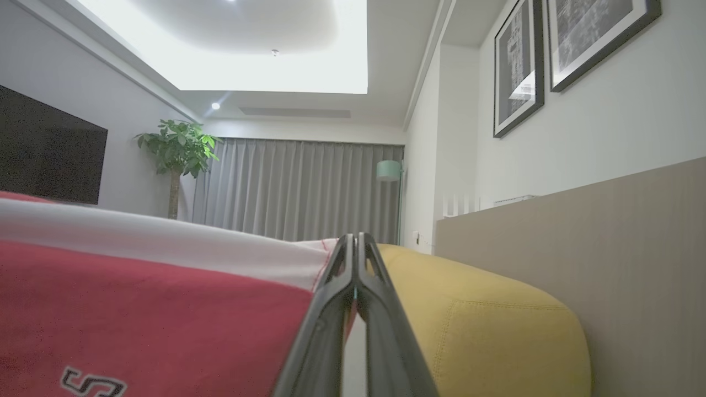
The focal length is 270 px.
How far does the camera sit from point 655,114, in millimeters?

648

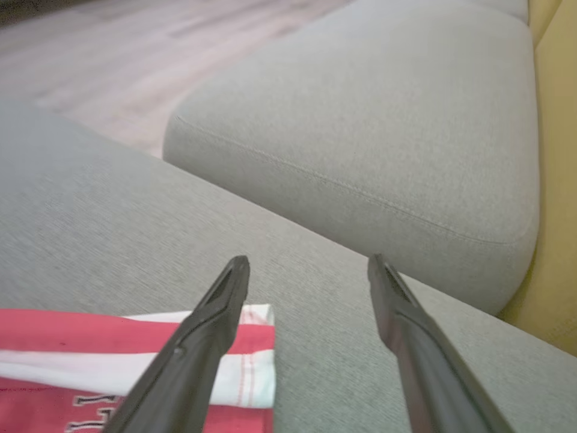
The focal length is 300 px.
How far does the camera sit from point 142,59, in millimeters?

1488

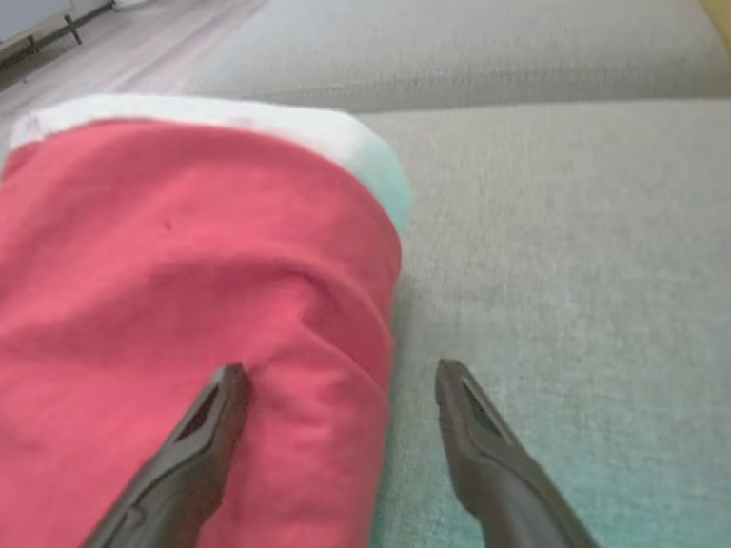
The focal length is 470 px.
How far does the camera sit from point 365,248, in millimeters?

117

